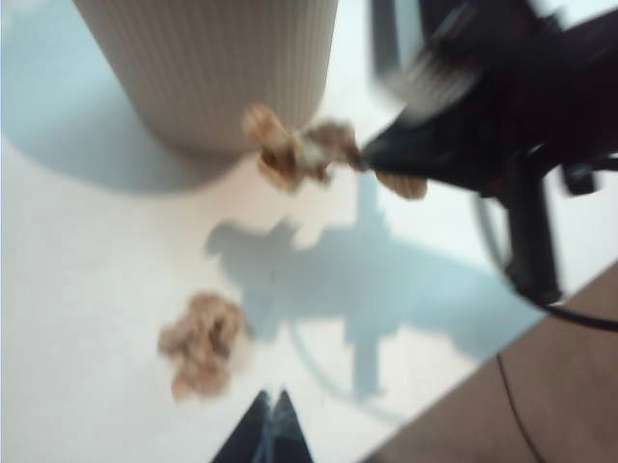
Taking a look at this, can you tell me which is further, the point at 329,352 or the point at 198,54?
the point at 329,352

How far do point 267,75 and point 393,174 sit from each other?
0.461 feet

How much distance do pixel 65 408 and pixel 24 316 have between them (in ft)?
0.262

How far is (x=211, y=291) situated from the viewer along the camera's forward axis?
1.141 ft

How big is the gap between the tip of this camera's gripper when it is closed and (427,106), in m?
0.142

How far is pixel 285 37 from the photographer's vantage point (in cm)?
29.8

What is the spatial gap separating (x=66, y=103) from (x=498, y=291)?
43.2 centimetres

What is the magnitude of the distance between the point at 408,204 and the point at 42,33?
1.401 feet

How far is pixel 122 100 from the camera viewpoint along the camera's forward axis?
0.430m

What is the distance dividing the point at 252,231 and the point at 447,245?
0.166 m

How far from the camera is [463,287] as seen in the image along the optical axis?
35.7cm

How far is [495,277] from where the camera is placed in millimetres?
362

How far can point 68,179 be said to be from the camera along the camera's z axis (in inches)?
15.32

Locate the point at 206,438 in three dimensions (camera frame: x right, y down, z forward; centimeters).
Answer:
(-7.6, 14.1, 30.2)

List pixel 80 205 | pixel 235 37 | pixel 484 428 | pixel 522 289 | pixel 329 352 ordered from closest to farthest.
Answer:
pixel 522 289 → pixel 235 37 → pixel 329 352 → pixel 80 205 → pixel 484 428

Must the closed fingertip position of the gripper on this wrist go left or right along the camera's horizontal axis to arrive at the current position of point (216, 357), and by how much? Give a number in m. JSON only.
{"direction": "left", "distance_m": 0.062}

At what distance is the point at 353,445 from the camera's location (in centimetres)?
30.3

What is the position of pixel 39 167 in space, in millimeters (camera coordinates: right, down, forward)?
(-248, -59, 394)

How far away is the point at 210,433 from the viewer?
0.995 feet

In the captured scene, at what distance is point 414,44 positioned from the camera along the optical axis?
0.490 ft

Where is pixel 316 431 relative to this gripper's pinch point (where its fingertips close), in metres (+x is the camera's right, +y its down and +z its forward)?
(0.009, 0.101, 0.211)

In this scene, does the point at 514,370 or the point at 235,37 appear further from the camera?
the point at 514,370

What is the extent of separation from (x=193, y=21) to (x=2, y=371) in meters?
0.279

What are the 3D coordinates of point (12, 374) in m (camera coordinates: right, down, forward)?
(-0.220, 0.103, 0.316)

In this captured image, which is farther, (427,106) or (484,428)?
(484,428)

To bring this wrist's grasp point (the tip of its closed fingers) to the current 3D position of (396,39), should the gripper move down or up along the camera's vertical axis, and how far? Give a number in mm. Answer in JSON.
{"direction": "up", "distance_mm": 103}

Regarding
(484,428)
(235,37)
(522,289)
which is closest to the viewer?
(522,289)
